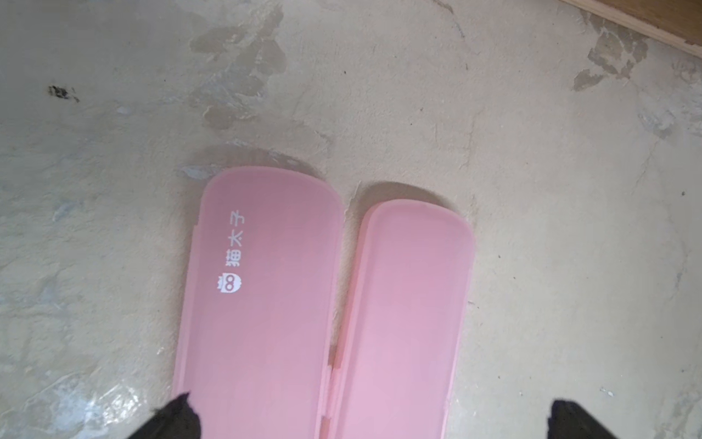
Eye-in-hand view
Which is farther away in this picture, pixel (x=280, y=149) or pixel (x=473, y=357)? I think pixel (x=473, y=357).
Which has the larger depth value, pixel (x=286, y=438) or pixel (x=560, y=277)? Pixel (x=560, y=277) lies farther out.
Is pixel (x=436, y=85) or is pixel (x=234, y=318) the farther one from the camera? Pixel (x=436, y=85) is the more distant one.
